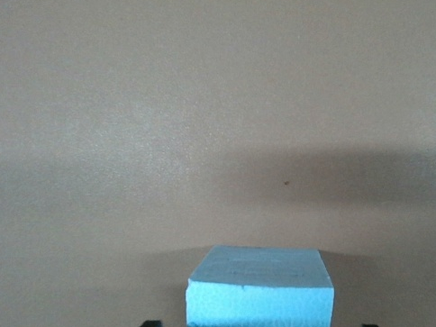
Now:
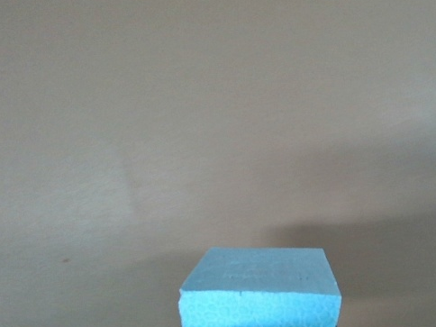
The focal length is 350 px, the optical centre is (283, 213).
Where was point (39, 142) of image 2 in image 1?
[303, 17]
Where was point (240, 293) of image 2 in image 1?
moved
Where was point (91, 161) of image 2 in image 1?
[363, 60]
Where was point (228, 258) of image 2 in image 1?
moved
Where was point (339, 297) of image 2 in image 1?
moved
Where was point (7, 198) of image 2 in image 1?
[241, 83]
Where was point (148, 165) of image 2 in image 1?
[434, 83]
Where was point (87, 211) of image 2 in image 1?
[340, 125]
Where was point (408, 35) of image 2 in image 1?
out of view
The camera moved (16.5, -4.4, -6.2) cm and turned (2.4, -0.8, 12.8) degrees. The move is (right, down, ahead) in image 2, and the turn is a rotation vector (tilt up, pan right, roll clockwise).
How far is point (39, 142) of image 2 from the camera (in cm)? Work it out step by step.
In image 1: (303, 17)
Lens distortion: small
Without the rotation = (303, 17) rotated by (-2.4, 0.8, -12.8) degrees = (266, 36)
Shift in x = 266 - 39 = 227 px
Pixels from centre = 266 - 283 = -17 px
Depth = (focal length · move right - pixels from centre · move ahead) / shift = (350 · 16.5 - (-17) · (-6.2)) / 227 = (5775 - 105.4) / 227 = 5669.6 / 227 = 25.0 cm
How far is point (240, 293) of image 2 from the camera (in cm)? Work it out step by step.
In image 1: it moved, so can't triangulate
Depth by eye ≈ 12.5 cm
